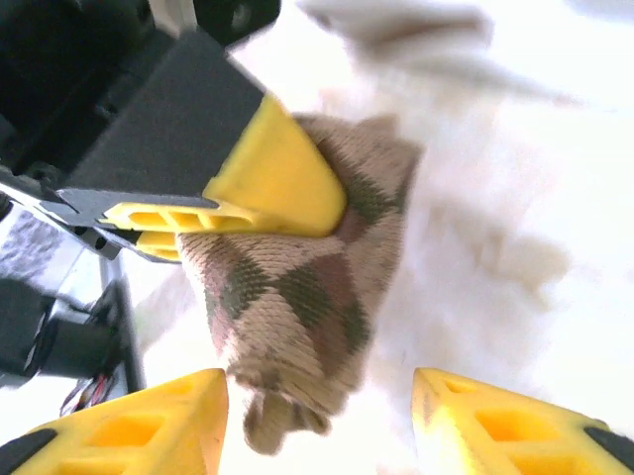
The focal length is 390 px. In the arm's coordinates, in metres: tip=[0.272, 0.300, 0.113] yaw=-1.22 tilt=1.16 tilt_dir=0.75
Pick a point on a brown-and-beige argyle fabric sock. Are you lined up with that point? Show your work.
Brown-and-beige argyle fabric sock: at (293, 302)
Where the gripper would land if lowered straight down: (319, 388)
Gap right in the image ≈ 0.001 m
Gap up in the image ≈ 0.019 m
Image right, in the arm's axes = (cos(yaw), sin(yaw)) = (cos(-1.22), sin(-1.22)) = (0.344, -0.939)
Image up, in the arm's axes = (-sin(yaw), cos(yaw)) = (0.939, 0.344)
Move = gap right × image right + gap up × image up = 0.001 × (0.344, -0.939) + 0.019 × (0.939, 0.344) = (0.018, 0.006) m
New position = tip + move = (0.272, 0.300) + (0.018, 0.006) = (0.290, 0.306) m
Length of the move = √(0.018² + 0.006²) = 0.019 m
Lined up (within 0.02 m)? 0.019 < 0.02, so yes
